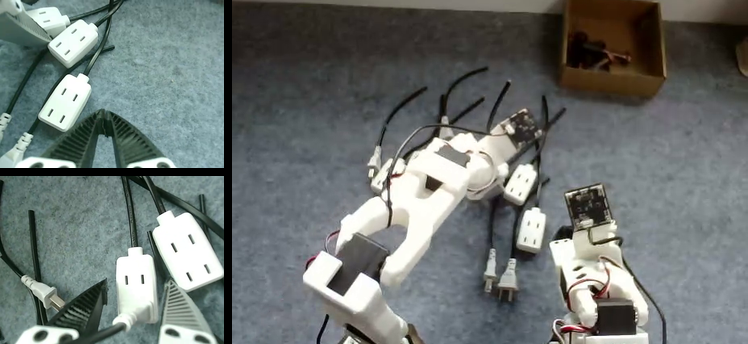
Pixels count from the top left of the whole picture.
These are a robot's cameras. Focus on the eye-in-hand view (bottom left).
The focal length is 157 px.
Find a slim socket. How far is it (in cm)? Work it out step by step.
Pixel: (134, 281)
Endpoints: (134, 247), (138, 322)
Span in the image = sqrt((138 - 134)^2 + (322 - 247)^2) = 75 px
Real span: about 5.5 cm
Depth = focal length * real span / span in the image = 157 * 5.5 / 75 = 11.5 cm
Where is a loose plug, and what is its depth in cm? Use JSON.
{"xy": [45, 294], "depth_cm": 13.7}
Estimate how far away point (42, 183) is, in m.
0.163
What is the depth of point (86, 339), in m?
0.075
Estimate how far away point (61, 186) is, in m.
0.157
